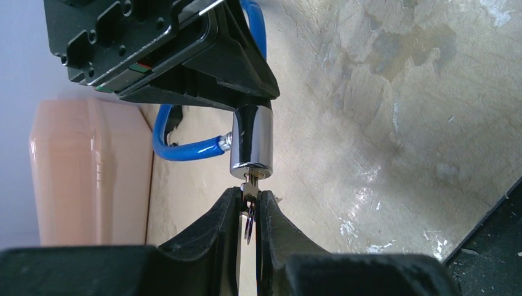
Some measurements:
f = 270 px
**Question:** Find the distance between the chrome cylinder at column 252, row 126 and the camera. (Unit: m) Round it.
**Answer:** 0.15 meters.

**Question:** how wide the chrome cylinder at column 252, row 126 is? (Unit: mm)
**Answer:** 24 millimeters.

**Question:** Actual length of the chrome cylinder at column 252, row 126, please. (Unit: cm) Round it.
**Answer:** 4 centimeters.

